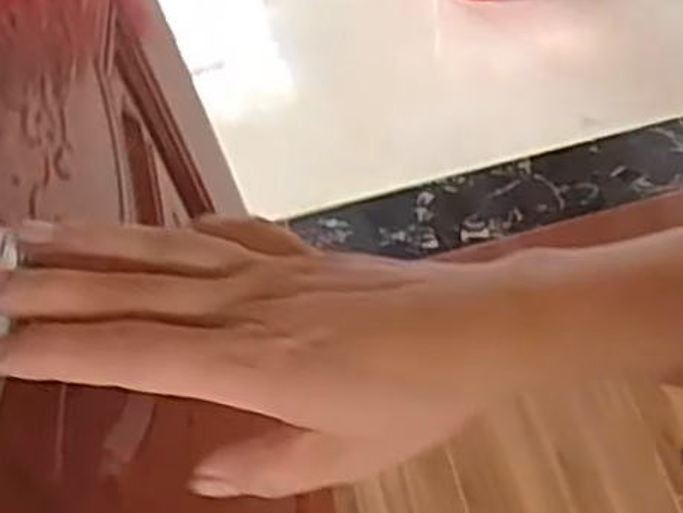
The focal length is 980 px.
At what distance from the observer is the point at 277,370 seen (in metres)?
0.302

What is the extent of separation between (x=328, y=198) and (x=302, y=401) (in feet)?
5.646

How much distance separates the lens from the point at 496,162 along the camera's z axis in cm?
201.4

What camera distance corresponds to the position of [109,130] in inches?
31.73

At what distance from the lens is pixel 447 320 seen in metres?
0.300

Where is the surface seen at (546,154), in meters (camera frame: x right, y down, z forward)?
(0.423, -0.208, 1.976)

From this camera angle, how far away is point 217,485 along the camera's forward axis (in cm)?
33.5

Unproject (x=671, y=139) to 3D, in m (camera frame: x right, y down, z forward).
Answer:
(0.677, -0.241, 1.930)

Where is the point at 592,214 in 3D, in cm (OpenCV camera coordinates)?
(48.3, -8.2, 182.6)

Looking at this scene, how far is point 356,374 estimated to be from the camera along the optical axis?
300 millimetres

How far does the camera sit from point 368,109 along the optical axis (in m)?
1.958

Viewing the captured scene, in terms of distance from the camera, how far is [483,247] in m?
1.805

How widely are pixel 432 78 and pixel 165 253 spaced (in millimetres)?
1669

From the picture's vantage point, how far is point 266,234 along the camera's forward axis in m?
0.351

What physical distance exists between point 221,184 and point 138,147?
0.742 ft

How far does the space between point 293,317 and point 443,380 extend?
0.162 ft

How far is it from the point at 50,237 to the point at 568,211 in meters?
1.606
